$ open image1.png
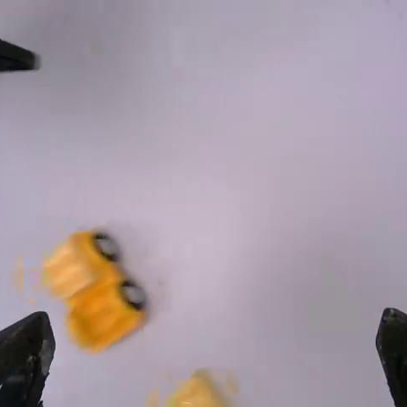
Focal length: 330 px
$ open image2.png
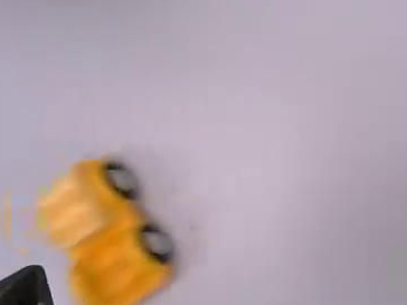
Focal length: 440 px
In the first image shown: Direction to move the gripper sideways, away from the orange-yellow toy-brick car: right.
